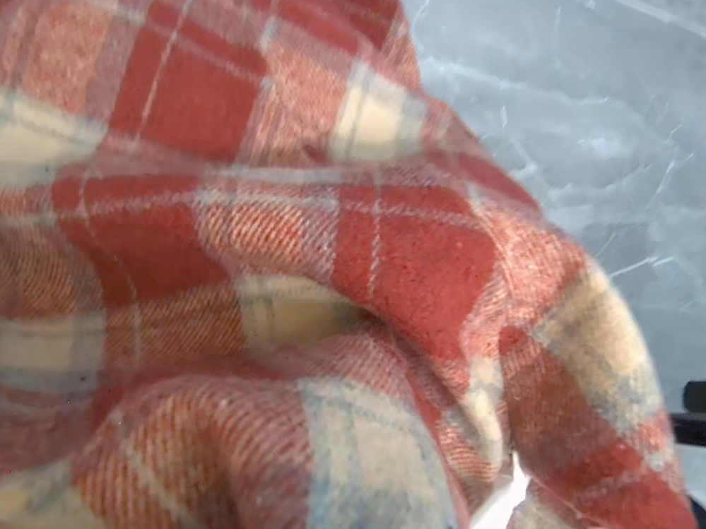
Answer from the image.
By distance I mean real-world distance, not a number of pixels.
**Question:** Give an estimate of the distance between the spot at (x=530, y=298) and the spot at (x=545, y=198). Round it.
**Answer:** 0.17 meters

**Question:** For this image, determine the depth of the spot at (x=450, y=42). Round it.
**Answer:** 0.32 meters

**Question:** Need depth of the spot at (x=545, y=198) from the camera. Round it.
**Answer:** 0.31 meters

**Question:** In this picture, how far from the camera is the spot at (x=374, y=272)? Round it.
**Answer:** 0.15 meters

**Question:** I'm checking: the spot at (x=255, y=335) further than 0.1 meters from the camera?
**Answer:** yep

**Question:** From this vantage point, how far off is the spot at (x=485, y=246)? Round it.
**Answer:** 0.16 meters

**Question:** In this picture, how far from the camera is the spot at (x=530, y=298)? Round it.
**Answer:** 0.16 meters

**Question:** What's the as-the-crow-flies distance from the spot at (x=255, y=335) to the spot at (x=362, y=24)? Round it.
**Answer:** 0.18 meters

